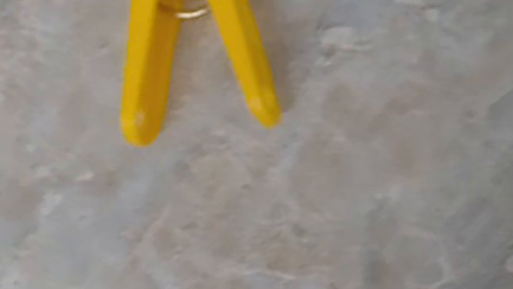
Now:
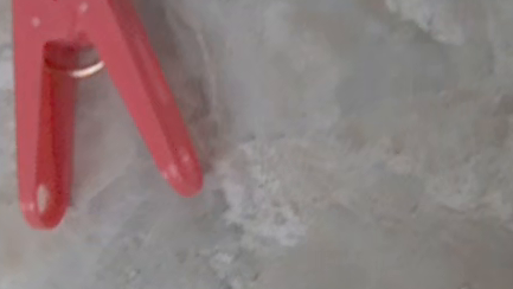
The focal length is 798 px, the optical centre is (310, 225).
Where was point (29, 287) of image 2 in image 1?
[421, 193]
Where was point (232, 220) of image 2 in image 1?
out of view
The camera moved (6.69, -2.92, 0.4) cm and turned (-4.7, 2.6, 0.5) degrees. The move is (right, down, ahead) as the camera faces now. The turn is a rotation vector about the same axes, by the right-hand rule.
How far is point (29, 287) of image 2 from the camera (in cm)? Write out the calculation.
Match in image 1: (421, 193)
Lens distortion: small, but non-square pixels can throw off triangulation
Depth ≈ 15.0 cm
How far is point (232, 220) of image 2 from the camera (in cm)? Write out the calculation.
Match in image 1: out of view, so can't triangulate
Depth ≈ 14.1 cm
